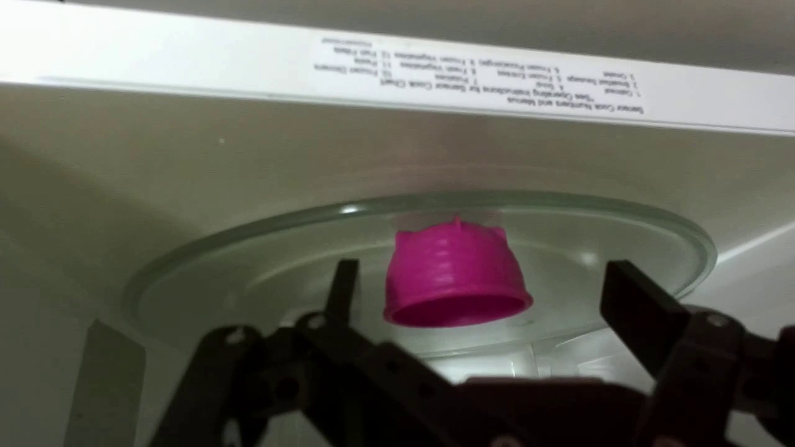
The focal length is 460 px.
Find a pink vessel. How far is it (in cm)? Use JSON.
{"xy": [456, 274], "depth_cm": 16.5}
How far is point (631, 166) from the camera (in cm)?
19.3
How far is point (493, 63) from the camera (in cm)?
16.4
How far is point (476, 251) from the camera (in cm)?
17.3
